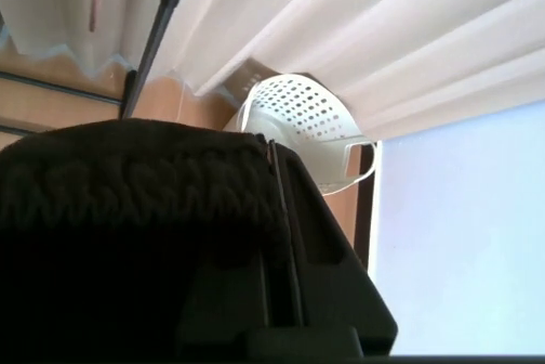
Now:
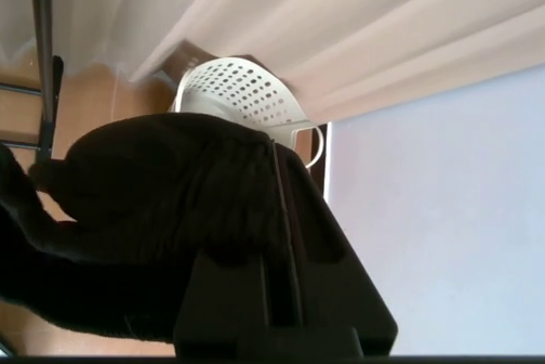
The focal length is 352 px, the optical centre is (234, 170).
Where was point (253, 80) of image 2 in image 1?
[310, 97]
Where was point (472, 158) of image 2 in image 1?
[531, 176]
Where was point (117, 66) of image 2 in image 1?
[184, 81]
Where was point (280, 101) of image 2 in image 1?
[335, 117]
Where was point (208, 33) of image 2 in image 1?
[272, 52]
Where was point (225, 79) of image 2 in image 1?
[283, 95]
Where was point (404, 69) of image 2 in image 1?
[461, 88]
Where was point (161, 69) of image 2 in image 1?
[223, 85]
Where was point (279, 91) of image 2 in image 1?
[334, 107]
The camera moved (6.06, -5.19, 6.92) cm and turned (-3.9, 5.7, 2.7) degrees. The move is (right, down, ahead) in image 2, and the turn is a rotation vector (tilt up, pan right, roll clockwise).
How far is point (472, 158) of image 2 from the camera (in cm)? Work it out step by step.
In image 1: (531, 176)
Lens distortion: small
With the camera's turn undone = (531, 176) rotated by (3.9, -5.7, -2.7) degrees = (476, 140)
Shift in y = 140 - 158 = -18 px
Pixels from centre = 140 - 170 = -30 px
Depth = (focal length × move down - pixels from centre × move ahead) / shift = (352 × (-5.19) - (-30) × 6.92) / (-18) = (-1826.88 - (-207.6)) / (-18) = -1619.28 / (-18) = 90.0 cm
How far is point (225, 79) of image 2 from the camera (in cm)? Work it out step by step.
In image 1: (283, 95)
Lens distortion: small
With the camera's turn undone = (283, 95) rotated by (3.9, -5.7, -2.7) degrees = (244, 69)
Shift in x = 244 - 225 = 19 px
Pixels from centre = 244 - 234 = 10 px
Depth = (focal length × move right - pixels from centre × move ahead) / shift = (352 × 6.06 - 10 × 6.92) / 19 = (2133.12 - 69.2) / 19 = 2063.92 / 19 = 108.6 cm
